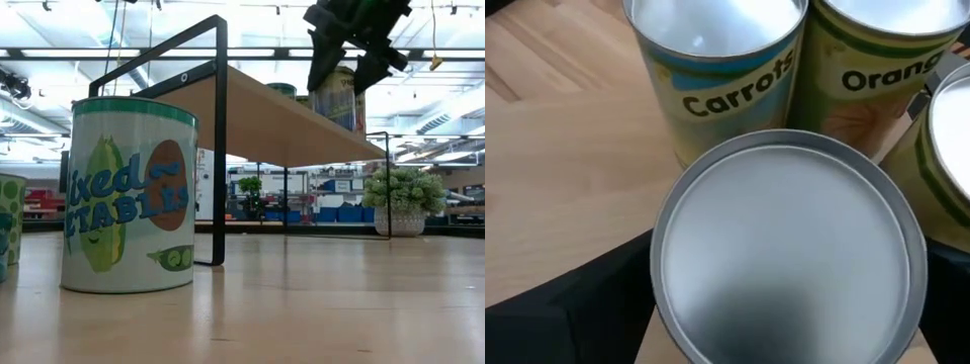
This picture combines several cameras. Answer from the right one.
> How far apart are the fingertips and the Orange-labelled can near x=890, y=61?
8.1 cm
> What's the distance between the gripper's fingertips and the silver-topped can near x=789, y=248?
2.5 cm
